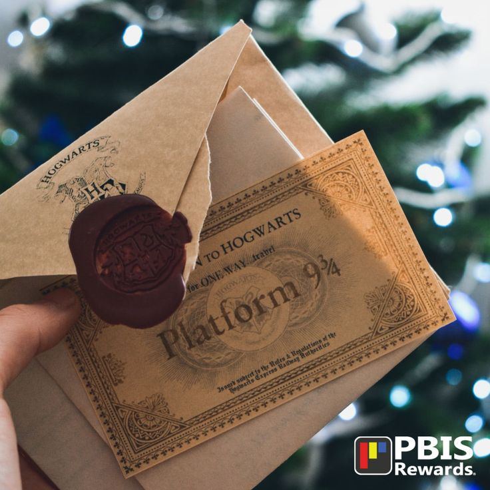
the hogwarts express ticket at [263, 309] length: 5 inches
